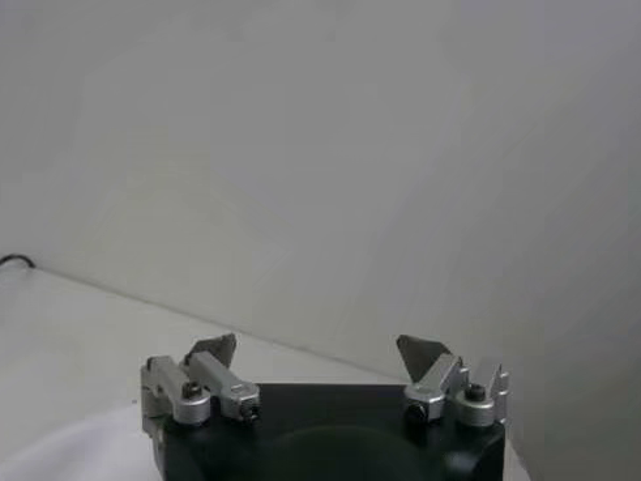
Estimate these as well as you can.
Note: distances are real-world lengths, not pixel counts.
Input: Point column 491, row 153 to point column 98, row 99, how far?
Output: Around 494 millimeters, point to point.
Input: Estimate the real-world distance between point column 65, row 284 and point column 505, row 233.
Output: Close to 576 millimeters.
Input: does point column 491, row 153 exceed 1000 millimeters in distance from the camera
Output: no
Input: What's the as-the-crow-flies distance from point column 150, row 64 to point column 631, row 130?
Output: Around 559 millimeters.
